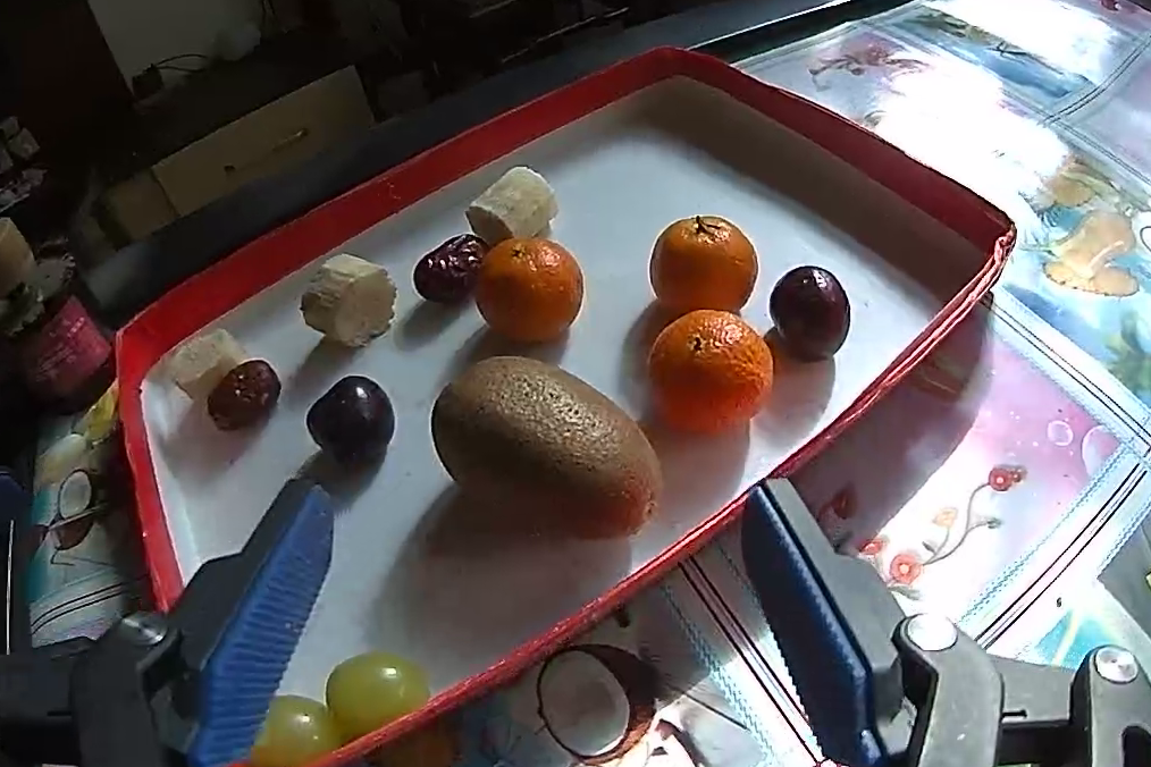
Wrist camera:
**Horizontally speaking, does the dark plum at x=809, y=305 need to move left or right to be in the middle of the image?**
Left

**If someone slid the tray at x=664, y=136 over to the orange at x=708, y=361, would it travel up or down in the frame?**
Down

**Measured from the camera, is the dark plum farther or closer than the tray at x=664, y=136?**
Closer

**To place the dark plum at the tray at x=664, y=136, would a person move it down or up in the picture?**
Up

